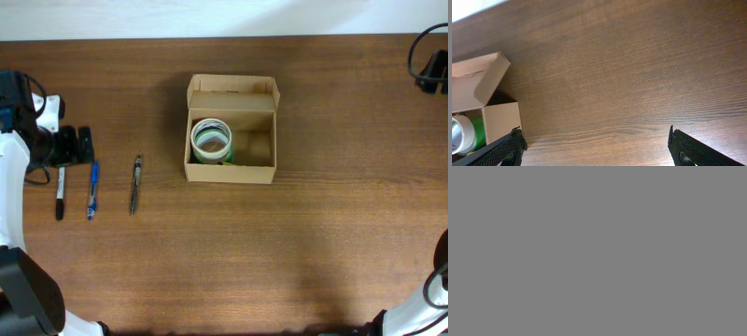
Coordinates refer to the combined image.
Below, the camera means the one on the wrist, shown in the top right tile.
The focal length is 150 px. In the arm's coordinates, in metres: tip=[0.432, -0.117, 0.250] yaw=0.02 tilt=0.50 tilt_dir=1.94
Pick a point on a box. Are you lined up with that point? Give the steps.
Box: at (500, 120)
Going straight down, the gripper lands at: (619, 101)
Gap right in the picture ≈ -0.264 m
Gap up in the picture ≈ -0.044 m
Picture right, in the arm's axes = (cos(yaw), sin(yaw)) = (cos(0.02), sin(0.02)) = (1.000, 0.020)
Picture up, in the arm's axes = (-sin(yaw), cos(yaw)) = (-0.020, 1.000)
Move = gap right * picture right + gap up * picture up = -0.264 * (1.000, 0.020) + (-0.044) * (-0.020, 1.000) = (-0.263, -0.049) m
Goal = tip + move = (0.432, -0.117) + (-0.263, -0.049) = (0.169, -0.166) m
Distance to move = sqrt((-0.263)^2 + (-0.049)^2) = 0.268 m
Lined up (within 0.02 m)? 0.268 >= 0.02, so no
